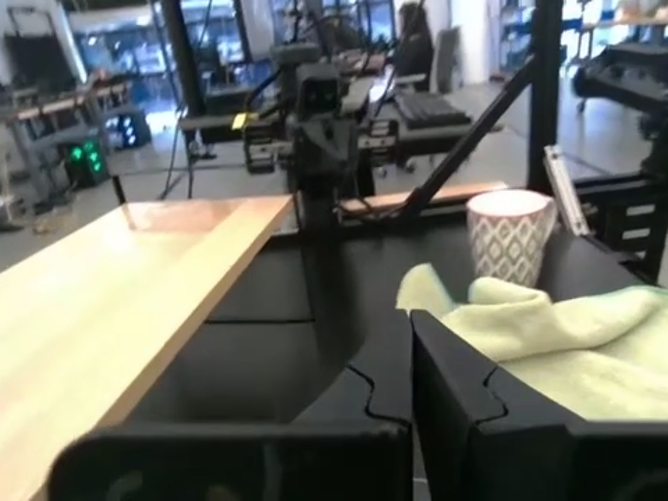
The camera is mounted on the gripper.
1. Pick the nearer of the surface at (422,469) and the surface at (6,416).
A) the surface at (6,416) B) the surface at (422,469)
A
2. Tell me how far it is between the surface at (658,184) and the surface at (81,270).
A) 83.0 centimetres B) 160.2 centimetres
A
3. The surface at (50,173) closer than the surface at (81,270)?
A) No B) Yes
A
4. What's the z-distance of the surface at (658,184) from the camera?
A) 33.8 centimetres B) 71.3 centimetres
B
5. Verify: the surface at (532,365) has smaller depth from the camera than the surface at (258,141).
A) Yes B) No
A
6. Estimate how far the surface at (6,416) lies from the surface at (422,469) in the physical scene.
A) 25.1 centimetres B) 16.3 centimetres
A
